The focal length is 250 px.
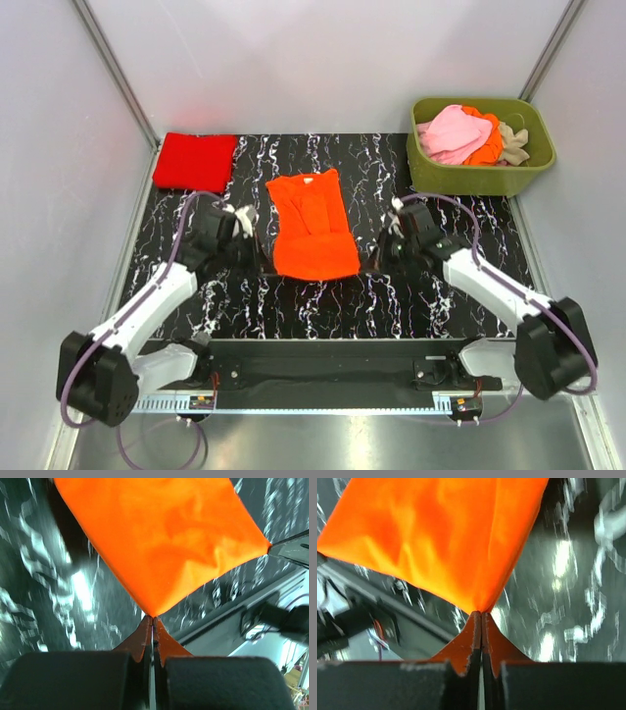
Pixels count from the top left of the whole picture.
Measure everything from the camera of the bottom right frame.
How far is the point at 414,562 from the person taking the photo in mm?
209

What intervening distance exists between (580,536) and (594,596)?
52 mm

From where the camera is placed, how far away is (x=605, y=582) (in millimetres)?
192

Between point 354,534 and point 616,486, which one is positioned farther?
point 354,534

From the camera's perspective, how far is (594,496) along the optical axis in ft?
0.564

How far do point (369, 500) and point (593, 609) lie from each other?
0.753 feet

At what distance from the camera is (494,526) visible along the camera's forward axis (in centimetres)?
18.1

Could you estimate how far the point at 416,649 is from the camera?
475 mm

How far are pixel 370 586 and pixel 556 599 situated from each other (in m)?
0.396

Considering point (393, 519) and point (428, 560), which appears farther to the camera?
point (393, 519)

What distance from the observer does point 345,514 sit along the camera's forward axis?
0.245m

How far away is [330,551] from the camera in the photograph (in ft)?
0.797

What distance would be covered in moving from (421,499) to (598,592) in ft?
0.560

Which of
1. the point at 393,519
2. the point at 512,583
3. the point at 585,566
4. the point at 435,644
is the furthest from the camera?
the point at 435,644

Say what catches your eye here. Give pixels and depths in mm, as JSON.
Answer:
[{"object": "orange shirt", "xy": [450, 512], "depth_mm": 208}]

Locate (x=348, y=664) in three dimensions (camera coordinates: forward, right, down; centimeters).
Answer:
(3.6, -1.7, 1.0)

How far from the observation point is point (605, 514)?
172 mm

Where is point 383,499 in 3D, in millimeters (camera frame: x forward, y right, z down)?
(239, -84, -89)
